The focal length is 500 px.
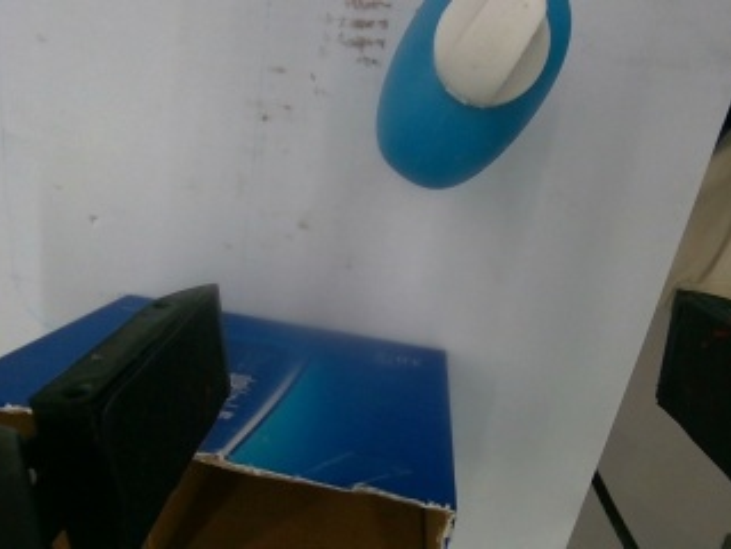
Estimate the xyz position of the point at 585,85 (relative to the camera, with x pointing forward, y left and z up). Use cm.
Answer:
(31.8, -14.5, 12.4)

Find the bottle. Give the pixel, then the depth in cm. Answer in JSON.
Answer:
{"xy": [474, 90], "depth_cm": 14.6}

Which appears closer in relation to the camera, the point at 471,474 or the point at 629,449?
the point at 471,474

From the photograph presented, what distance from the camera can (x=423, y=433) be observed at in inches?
10.65

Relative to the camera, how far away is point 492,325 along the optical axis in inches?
14.53

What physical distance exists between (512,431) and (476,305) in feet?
0.367

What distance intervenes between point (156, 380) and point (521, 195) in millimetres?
310

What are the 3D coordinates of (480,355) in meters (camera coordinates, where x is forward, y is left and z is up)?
(0.376, -0.089, -0.062)

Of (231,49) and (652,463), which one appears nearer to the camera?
(231,49)

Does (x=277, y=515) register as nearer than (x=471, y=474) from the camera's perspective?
Yes

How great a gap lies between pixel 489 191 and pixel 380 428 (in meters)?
0.178

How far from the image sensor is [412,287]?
365 mm

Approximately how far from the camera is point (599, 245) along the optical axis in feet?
1.140

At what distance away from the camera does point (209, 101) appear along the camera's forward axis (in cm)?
34.1

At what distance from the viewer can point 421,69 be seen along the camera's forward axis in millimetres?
157

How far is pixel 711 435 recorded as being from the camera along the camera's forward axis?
0.081 metres

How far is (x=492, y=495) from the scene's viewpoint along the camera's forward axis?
40.8 centimetres

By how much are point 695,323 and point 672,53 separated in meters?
0.305
